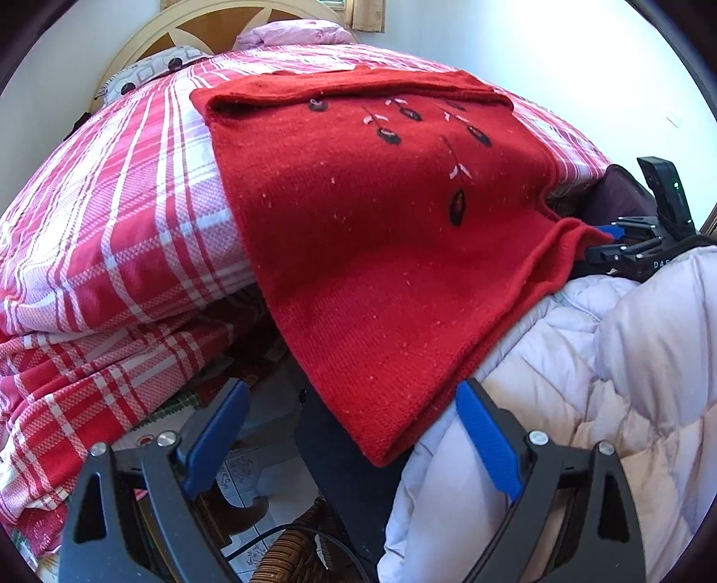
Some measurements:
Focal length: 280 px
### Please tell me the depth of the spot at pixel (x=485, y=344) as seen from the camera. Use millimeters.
131 millimeters

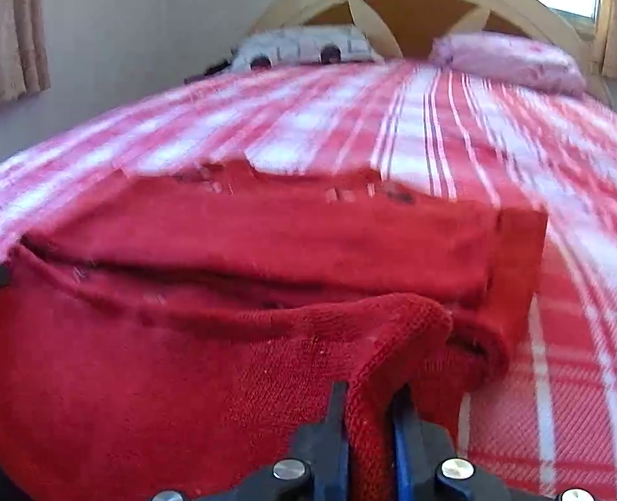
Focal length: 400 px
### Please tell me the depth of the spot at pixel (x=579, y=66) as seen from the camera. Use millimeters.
1360 millimeters

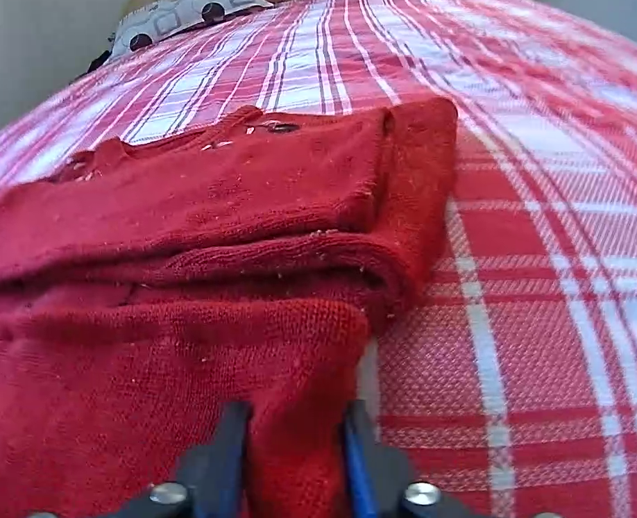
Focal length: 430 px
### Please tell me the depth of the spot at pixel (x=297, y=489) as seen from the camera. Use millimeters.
95 millimeters

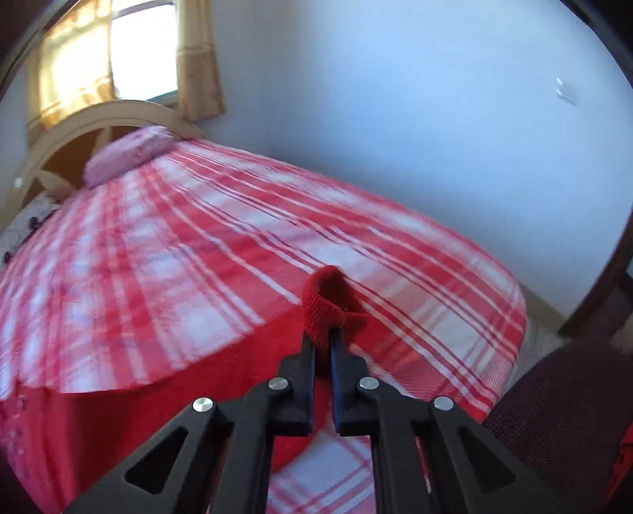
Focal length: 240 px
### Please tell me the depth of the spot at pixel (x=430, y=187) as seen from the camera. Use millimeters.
1037 millimeters

